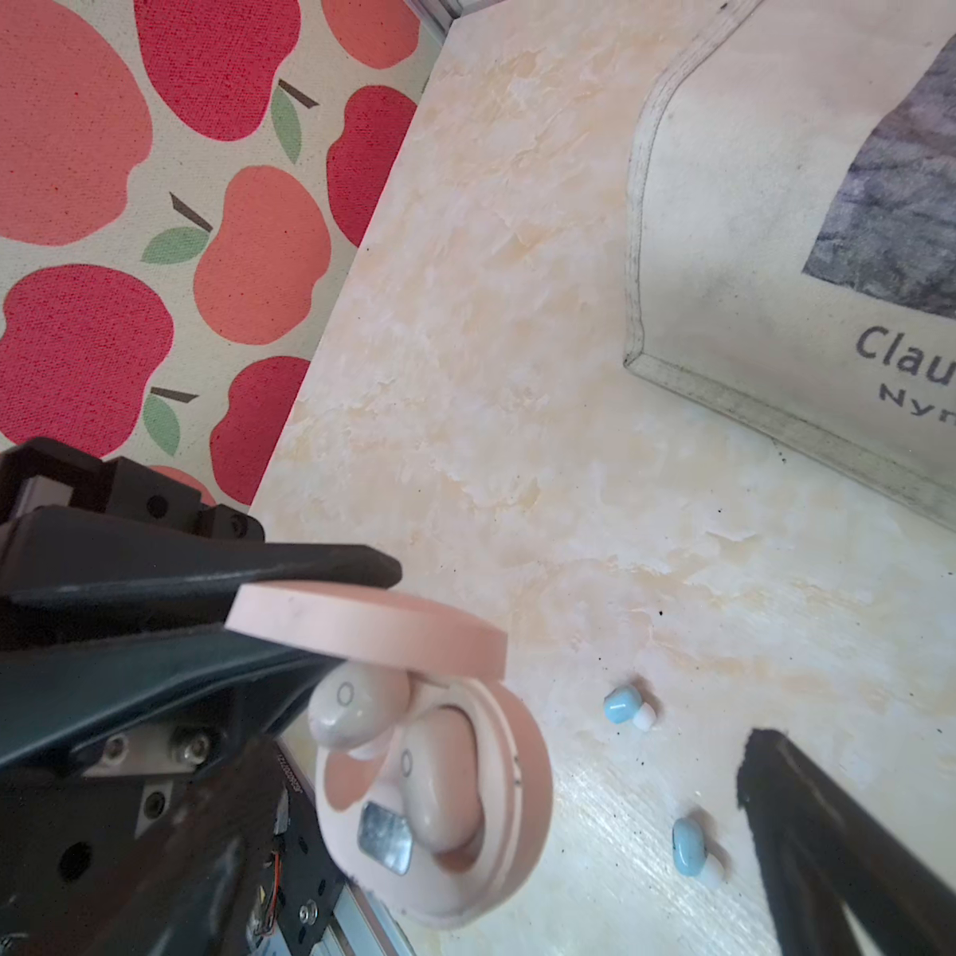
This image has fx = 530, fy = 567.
What translation of the gripper, in its own frame, lands the fingertips on the pale pink charging case near (505, 829)? Answer in a sentence. Answer: The pale pink charging case near (505, 829) is 0.0 in left, 0.2 in down and 0.3 in back.
